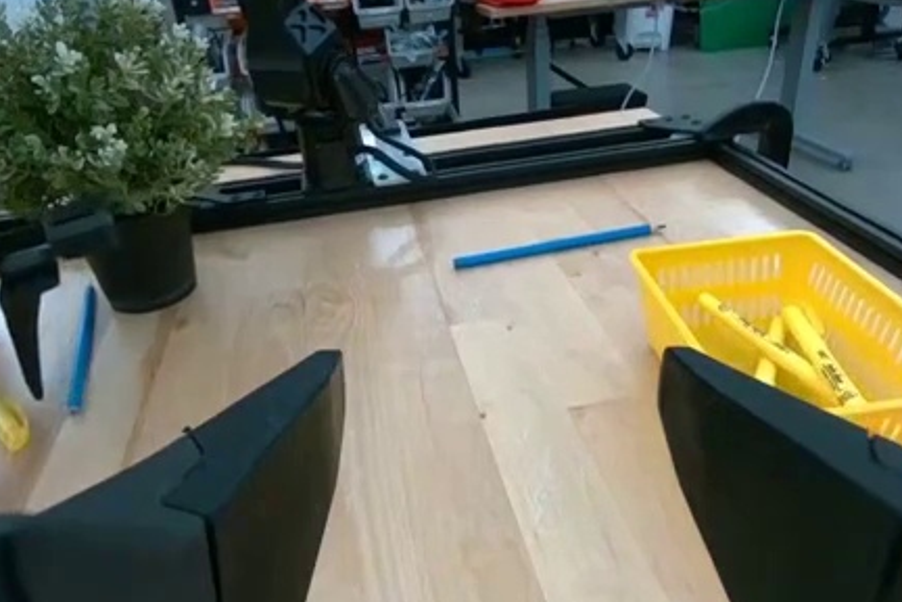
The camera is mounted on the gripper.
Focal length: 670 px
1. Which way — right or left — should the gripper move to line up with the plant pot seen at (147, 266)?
left
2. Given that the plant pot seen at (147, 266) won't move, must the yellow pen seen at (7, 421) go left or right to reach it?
right
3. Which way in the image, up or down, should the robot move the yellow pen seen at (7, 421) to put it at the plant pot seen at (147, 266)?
up
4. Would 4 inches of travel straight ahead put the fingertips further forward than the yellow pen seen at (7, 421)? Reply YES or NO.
NO
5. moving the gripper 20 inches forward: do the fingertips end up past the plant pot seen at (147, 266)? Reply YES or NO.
YES
